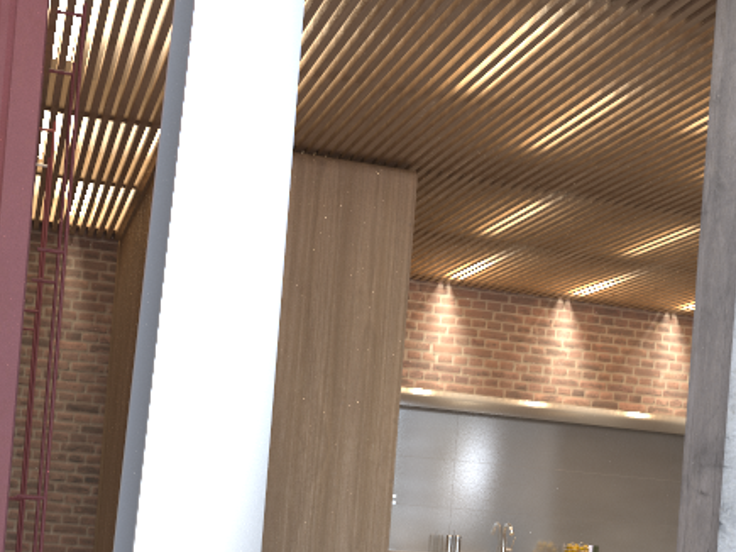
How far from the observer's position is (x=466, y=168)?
9.27m

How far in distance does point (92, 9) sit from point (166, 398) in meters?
6.38

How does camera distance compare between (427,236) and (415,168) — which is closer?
(415,168)

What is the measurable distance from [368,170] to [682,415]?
577cm

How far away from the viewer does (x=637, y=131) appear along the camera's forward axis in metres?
8.17

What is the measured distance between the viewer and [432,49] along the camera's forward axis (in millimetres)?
7212

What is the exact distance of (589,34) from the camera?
6820 millimetres

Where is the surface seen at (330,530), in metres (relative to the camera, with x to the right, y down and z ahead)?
(-0.23, 1.51, 8.76)

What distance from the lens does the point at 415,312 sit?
13.3m

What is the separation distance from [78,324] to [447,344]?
3182 millimetres

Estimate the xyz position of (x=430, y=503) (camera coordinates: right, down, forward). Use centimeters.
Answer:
(53, 194, 1259)

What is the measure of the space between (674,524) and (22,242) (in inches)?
371

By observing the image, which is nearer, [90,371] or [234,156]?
[234,156]

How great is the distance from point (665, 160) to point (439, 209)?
2.25 m

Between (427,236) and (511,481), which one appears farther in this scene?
(511,481)

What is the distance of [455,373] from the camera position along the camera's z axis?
13.3 meters

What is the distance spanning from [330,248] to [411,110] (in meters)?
1.19

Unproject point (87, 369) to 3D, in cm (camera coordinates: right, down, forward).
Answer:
(-232, 79, 1250)

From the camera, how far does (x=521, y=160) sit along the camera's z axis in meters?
8.95

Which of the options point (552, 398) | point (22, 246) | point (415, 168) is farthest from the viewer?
point (552, 398)

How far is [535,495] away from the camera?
12.8 metres

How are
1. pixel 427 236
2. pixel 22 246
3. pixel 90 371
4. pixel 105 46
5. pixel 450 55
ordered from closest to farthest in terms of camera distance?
pixel 22 246 → pixel 450 55 → pixel 105 46 → pixel 427 236 → pixel 90 371

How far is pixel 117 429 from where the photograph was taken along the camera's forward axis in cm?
1106
